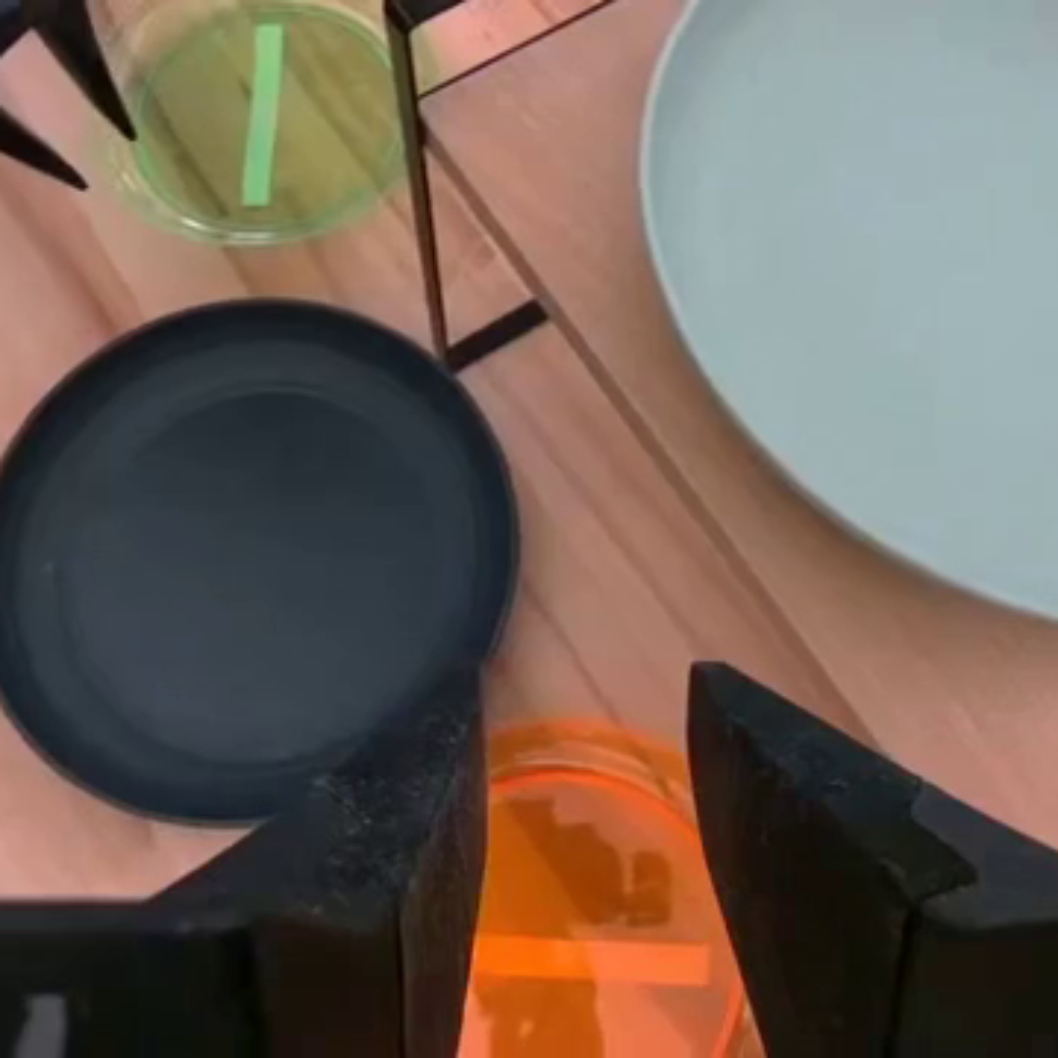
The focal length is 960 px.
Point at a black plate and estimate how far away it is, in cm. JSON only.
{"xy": [242, 553], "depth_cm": 36.1}
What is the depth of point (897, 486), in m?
0.210
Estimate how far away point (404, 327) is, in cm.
39.8
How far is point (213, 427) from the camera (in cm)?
37.5
